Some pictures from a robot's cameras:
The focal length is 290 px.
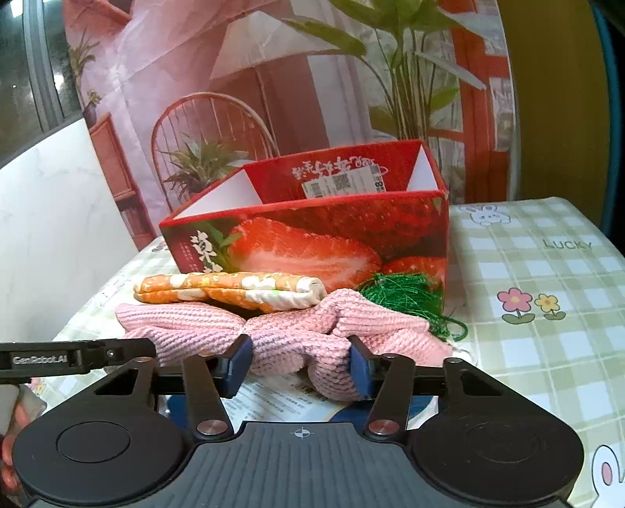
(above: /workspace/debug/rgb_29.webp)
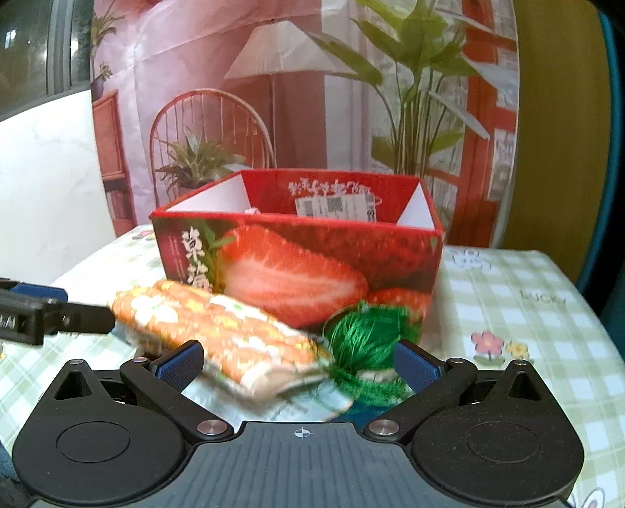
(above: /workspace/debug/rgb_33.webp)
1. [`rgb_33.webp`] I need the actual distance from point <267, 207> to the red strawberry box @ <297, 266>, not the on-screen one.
Approx. 10.0 inches
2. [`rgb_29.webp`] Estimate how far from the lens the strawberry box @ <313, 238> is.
Approx. 10.0 inches
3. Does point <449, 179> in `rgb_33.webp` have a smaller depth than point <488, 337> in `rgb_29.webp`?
No
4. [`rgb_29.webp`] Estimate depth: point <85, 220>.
Approx. 37.0 inches
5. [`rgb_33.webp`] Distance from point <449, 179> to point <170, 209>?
Approx. 19.9 inches
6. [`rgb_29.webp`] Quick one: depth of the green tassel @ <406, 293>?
Approx. 9.1 inches
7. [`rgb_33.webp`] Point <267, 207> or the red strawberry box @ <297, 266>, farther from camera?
Point <267, 207>
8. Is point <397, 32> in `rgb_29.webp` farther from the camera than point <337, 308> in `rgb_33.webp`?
Yes
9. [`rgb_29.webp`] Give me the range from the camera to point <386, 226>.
Approx. 8.8 inches
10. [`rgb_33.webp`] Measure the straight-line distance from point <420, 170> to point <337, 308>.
Approx. 16.1 inches
